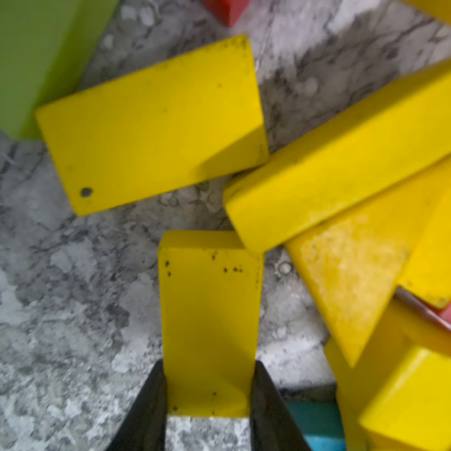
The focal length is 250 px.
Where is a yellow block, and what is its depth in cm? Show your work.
Position in the image: (209, 273)
Edges: (162, 324), (258, 324)
Apparent size = 258 - 162 = 96 px
True size ≈ 2.9 cm
Distance from the camera = focal length × true size / apparent size = 250 × 2.9 / 96 = 7.6 cm
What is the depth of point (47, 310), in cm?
10.4
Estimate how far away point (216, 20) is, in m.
0.070
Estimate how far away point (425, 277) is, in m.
0.073
